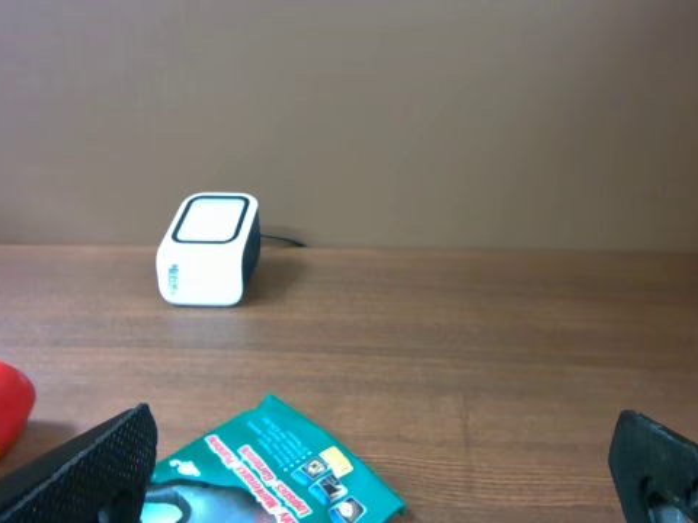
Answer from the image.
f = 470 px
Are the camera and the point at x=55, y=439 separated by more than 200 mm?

Yes

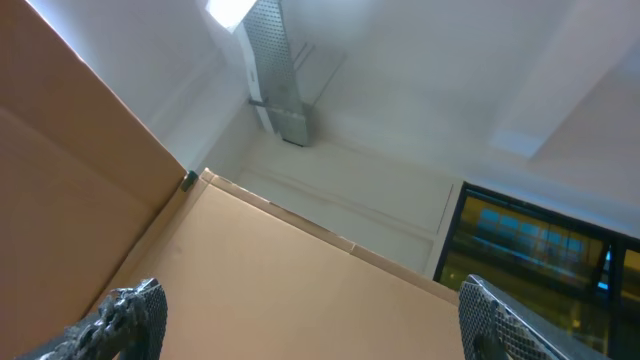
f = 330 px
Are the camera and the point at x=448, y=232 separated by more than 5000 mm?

No

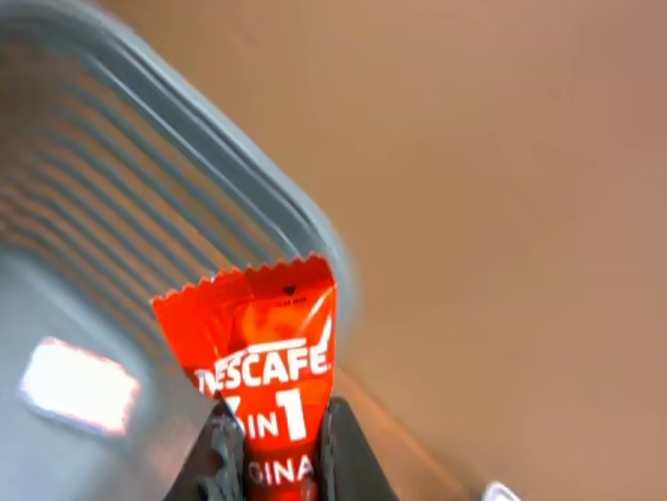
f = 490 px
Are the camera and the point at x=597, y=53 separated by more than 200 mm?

Yes

